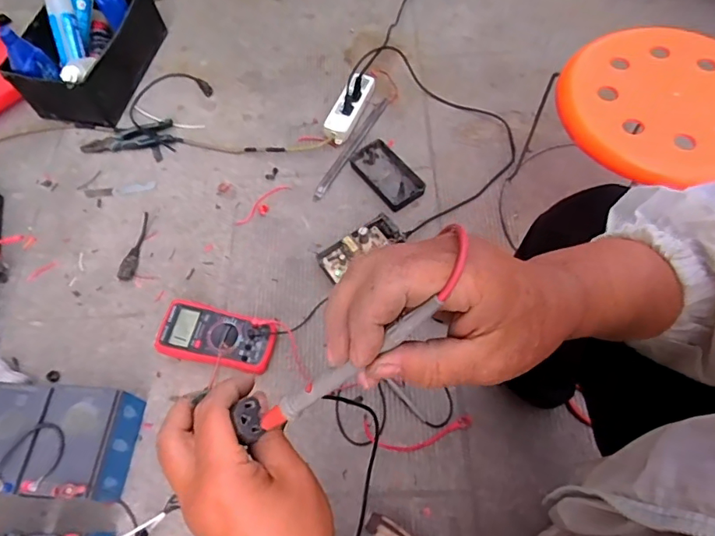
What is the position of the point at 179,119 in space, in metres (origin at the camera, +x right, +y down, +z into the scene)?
(-0.381, -0.318, 1.075)

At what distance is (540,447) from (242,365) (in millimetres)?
476

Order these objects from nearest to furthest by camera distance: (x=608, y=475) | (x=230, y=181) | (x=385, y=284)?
(x=385, y=284)
(x=608, y=475)
(x=230, y=181)

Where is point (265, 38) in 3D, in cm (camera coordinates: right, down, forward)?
(-21.7, -54.4, 118.9)

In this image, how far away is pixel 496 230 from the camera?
92.2cm

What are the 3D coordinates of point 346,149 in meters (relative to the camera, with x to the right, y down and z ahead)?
(-0.023, -0.239, 1.008)

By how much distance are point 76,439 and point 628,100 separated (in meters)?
0.890

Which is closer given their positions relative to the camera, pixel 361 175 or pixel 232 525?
pixel 232 525

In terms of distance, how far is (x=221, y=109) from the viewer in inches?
42.94

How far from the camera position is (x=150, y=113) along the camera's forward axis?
3.578ft

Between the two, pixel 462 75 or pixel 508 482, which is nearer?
pixel 508 482

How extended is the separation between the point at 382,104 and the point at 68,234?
0.680m

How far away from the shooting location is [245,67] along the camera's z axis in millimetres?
1162

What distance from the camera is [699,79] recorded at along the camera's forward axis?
0.689 meters

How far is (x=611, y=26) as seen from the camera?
1.172 metres

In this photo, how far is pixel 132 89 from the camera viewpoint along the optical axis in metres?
1.117

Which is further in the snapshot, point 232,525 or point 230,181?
point 230,181

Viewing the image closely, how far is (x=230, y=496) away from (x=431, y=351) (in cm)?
13.2

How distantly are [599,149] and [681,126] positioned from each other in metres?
0.111

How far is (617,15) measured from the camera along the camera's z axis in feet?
3.809

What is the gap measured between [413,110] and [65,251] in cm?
74.7

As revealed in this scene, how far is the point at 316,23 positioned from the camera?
1.171 meters

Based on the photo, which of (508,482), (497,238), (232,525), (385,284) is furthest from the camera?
(497,238)
